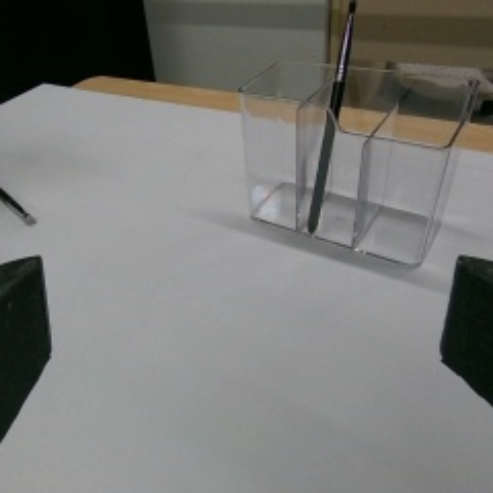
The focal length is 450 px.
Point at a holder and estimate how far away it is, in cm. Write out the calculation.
Location: (405, 107)
Opposite edges: (244, 121), (450, 175)
Size in pixels = sqrt((450 - 244)^2 + (175 - 121)^2) = 213 px
Real size: about 12.6 cm
Depth = focal length * real size / size in pixels = 450 * 12.6 / 213 = 26.6 cm
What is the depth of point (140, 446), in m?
0.216
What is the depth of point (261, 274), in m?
0.297
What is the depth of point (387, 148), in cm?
24.6
